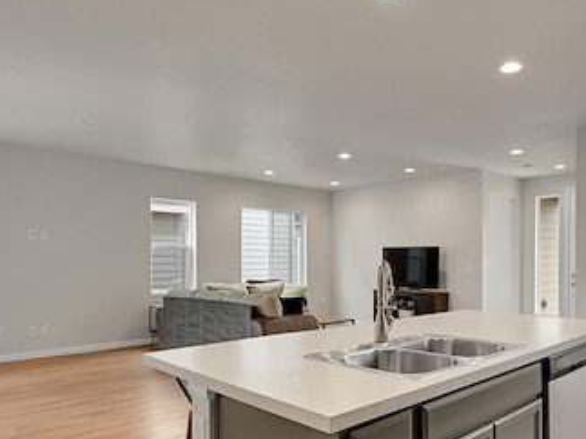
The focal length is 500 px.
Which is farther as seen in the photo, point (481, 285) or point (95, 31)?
point (481, 285)

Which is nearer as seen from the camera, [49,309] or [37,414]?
[37,414]

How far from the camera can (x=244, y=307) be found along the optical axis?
5.48 m

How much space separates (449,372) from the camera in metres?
1.51

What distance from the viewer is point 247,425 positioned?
1.48 m

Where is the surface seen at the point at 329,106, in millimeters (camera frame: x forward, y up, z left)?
(4549, 980, -352)

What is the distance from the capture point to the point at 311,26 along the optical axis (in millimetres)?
3026

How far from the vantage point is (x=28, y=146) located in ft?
22.0

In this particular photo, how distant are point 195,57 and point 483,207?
5169 mm

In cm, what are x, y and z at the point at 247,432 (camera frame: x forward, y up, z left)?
(148, -65, 13)

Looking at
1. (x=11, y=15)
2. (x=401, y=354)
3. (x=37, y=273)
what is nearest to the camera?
(x=401, y=354)

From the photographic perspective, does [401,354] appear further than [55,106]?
No

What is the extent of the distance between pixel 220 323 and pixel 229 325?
0.62 feet

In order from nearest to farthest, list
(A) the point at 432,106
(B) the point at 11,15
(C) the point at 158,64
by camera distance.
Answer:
(B) the point at 11,15, (C) the point at 158,64, (A) the point at 432,106

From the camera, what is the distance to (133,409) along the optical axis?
4.24 metres

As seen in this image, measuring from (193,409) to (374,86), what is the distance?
9.81 feet

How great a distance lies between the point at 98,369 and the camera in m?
5.90

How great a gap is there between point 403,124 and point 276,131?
1350 mm

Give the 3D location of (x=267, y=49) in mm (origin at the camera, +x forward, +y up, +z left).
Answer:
(3383, 1061, 132)

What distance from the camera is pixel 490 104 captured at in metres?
4.31

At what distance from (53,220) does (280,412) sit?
6426 millimetres

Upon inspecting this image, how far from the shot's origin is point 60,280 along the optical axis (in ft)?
22.7

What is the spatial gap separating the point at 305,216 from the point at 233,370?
794 centimetres
